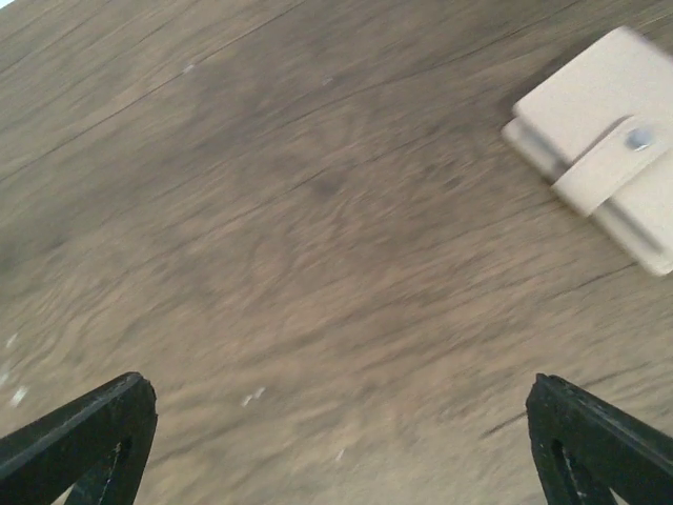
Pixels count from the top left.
(1) find the forward offset of the tan card holder at (594, 126) from the fingertips along the approach axis
a) 20.8 centimetres b) 13.3 centimetres
Solution: b)
(2) Looking at the image, is the tan card holder at (594, 126) situated on the gripper's left or right?
a) left b) right
Solution: b)
(3) How much up-down offset separates the tan card holder at (594, 126) from the TCP's approach line in the tool frame?
a) 4.3 centimetres up b) 4.3 centimetres down
Solution: a)
